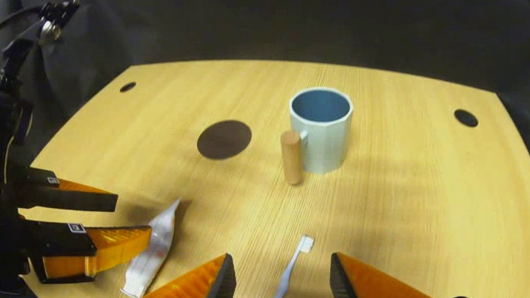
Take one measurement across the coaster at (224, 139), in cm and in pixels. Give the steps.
Real size ~ 9.1 cm
Edge pixels: (197, 148), (251, 130)
Size in pixels = sqrt((251 - 197)**2 + (148 - 130)**2) = 57 px
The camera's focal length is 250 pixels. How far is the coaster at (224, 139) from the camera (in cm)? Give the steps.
Distance = focal length * real size / size in pixels = 250 * 9.1 / 57 = 39.9 cm
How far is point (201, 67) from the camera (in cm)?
58.4
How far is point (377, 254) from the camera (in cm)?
23.5
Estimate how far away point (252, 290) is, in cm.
22.0
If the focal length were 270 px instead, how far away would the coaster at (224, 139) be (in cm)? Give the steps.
Distance = focal length * real size / size in pixels = 270 * 9.1 / 57 = 43.1 cm
